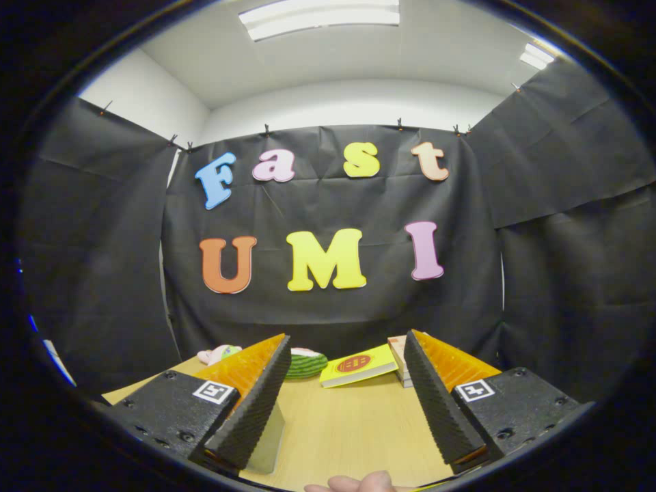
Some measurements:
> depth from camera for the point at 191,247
About 0.956m.
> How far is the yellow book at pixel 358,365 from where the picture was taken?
About 0.647m.
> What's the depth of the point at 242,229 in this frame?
About 0.980m.
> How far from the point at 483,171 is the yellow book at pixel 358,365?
About 1.183m.
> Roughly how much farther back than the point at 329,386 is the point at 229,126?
About 0.742m.
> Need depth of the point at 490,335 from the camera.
About 0.761m.
